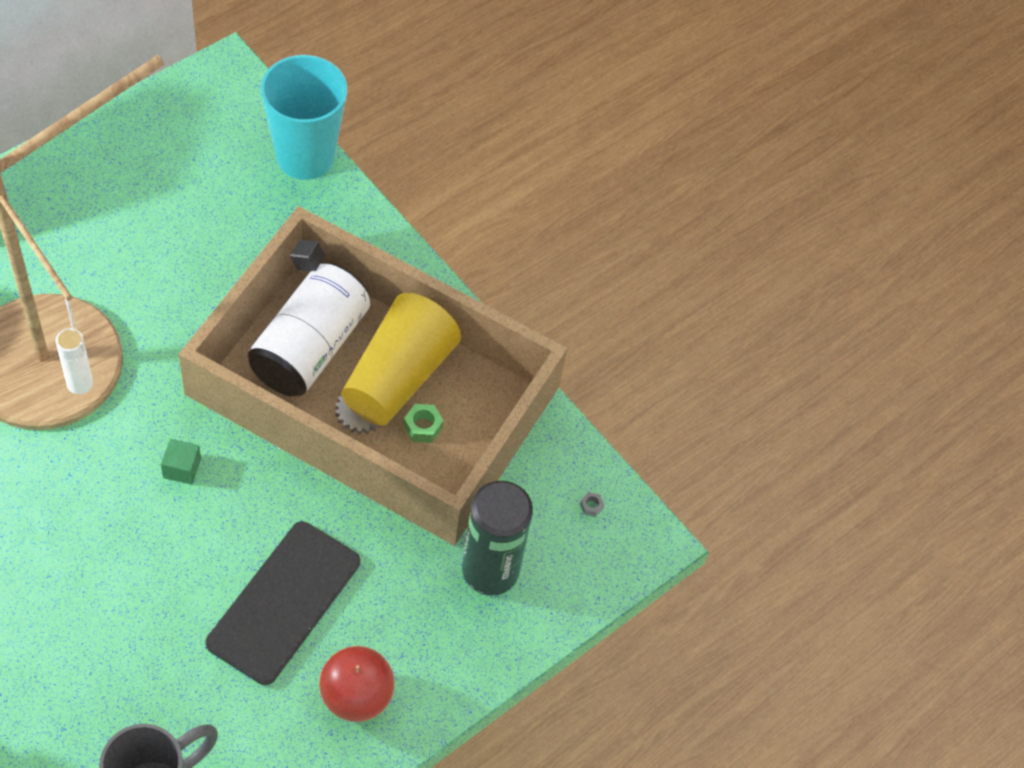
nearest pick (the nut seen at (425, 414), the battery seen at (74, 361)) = the battery
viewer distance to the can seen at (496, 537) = 4.9 ft
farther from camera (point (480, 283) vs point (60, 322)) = point (480, 283)
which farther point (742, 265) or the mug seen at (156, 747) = point (742, 265)
